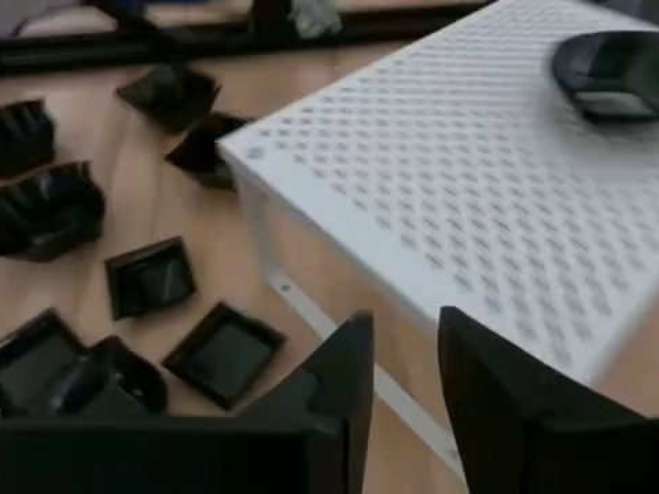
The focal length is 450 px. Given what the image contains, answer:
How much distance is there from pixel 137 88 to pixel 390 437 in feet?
1.457

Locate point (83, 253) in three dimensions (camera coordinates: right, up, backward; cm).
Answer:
(-21.1, -0.5, -39.2)

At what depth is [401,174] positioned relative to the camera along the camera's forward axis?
0.762 ft

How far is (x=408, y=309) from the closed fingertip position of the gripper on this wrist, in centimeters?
8.3

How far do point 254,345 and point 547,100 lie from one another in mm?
255

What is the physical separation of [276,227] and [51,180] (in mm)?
205

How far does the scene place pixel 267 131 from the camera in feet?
0.858

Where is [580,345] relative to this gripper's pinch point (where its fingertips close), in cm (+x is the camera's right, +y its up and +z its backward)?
(8.0, -2.0, -5.7)

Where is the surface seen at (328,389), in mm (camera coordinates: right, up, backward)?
(0, -21, -65)

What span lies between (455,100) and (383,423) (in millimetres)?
211

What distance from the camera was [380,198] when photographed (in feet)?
0.728

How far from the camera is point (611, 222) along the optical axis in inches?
7.98

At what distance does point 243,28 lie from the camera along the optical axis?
603 millimetres

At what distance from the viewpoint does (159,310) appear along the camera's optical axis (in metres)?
0.348

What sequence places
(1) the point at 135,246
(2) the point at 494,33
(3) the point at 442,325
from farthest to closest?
(1) the point at 135,246 → (2) the point at 494,33 → (3) the point at 442,325

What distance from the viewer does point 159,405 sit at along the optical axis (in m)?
0.292

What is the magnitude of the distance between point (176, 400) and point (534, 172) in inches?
10.42

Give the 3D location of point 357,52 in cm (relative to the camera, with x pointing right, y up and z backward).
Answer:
(3.9, 26.1, -59.2)

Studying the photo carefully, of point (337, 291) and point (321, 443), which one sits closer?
point (321, 443)

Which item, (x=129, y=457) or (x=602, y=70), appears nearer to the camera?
(x=129, y=457)

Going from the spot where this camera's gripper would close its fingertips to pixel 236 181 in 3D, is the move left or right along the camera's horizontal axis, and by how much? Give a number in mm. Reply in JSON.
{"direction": "left", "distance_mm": 76}

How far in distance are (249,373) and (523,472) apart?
26.4 centimetres

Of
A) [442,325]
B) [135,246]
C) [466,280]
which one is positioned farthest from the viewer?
[135,246]

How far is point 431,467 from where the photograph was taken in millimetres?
264

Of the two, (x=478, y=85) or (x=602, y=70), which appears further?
(x=478, y=85)

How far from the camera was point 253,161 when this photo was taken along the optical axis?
24.5 centimetres

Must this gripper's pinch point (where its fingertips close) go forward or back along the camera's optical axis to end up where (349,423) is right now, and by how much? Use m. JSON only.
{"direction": "back", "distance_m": 0.048}
